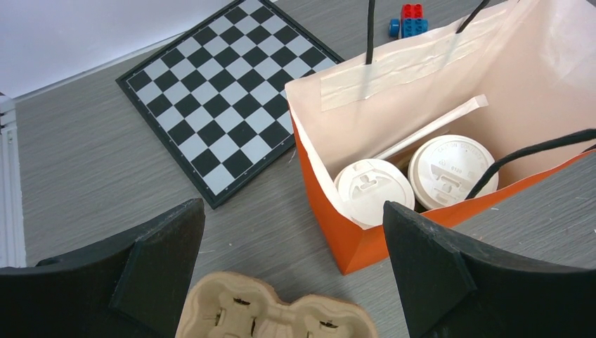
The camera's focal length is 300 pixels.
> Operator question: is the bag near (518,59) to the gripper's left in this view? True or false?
false
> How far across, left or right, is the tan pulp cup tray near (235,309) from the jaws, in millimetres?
From here, 74 mm to the left.
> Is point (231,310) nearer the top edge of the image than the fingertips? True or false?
False.
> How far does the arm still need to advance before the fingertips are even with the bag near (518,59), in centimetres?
15.9 cm ahead.
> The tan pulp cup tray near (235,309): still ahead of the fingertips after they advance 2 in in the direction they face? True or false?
false
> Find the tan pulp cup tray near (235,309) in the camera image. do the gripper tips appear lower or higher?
In the camera image, the gripper tips appear higher than the tan pulp cup tray near (235,309).
